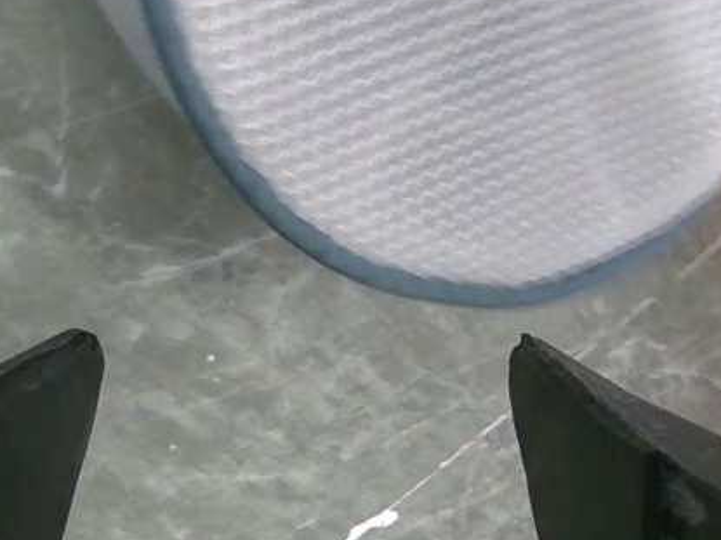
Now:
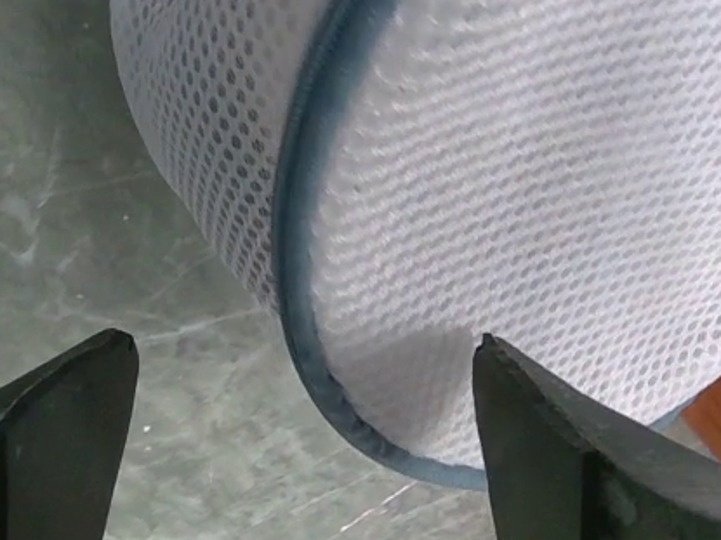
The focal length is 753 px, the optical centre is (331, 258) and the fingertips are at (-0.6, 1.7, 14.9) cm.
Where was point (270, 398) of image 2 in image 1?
[330, 322]
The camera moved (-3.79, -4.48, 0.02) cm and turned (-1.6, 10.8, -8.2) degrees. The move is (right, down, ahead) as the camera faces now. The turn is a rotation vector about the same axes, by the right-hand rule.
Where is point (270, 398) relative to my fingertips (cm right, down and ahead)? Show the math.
In image 1: (330, 322)
Lens distortion: small
Corrected for the turn = (330, 322) rotated by (1.6, -10.8, 8.2) degrees = (179, 291)
Disparity in y = 291 - 398 = -107 px
Pixels from centre = 291 - 258 = 33 px
Depth = (focal length × move down - pixels from centre × move ahead) / disparity = (753 × (-4.48) - 33 × 0.02) / (-107) = (-3373.44 - 0.66) / (-107) = -3374.1 / (-107) = 31.5 cm
Right of the camera = (x - centre x) × depth / focal length = (270 - 331) × 31.5 / 753 = -2.6 cm
Down from the camera = (y - centre y) × depth / focal length = (398 - 258) × 31.5 / 753 = 5.9 cm
Offset = (right, down, depth) - fingertips = (-2.6, 5.9, 31.5) - (-0.6, 1.7, 14.9) = (-2.0, 4.2, 16.6) cm
Would closing now pinch that exact spot? no
